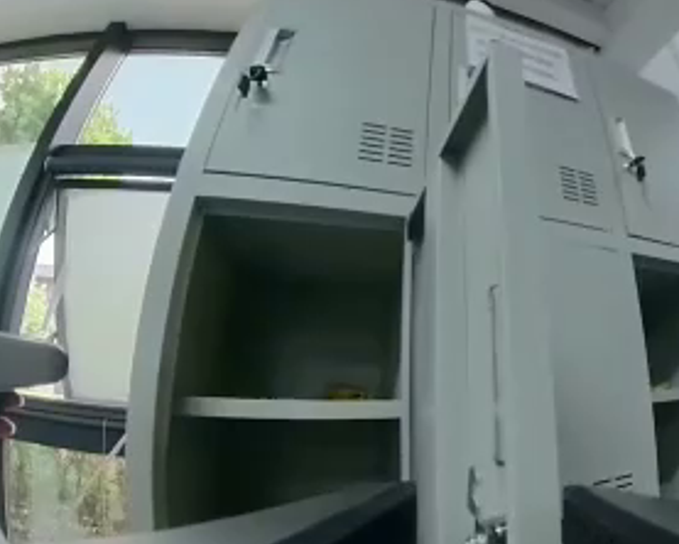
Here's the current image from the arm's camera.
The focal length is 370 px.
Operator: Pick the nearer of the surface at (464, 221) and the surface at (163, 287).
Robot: The surface at (464, 221).
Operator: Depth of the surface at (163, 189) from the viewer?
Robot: 1352 mm.
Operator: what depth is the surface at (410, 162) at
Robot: 460 mm.
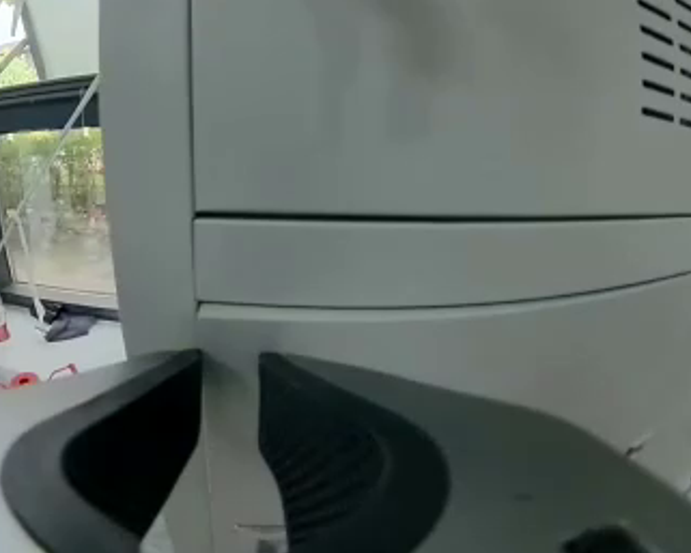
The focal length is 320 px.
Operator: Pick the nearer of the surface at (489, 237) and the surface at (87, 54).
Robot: The surface at (489, 237).
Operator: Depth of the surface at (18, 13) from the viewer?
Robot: 461 mm.
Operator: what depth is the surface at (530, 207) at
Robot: 115 mm.
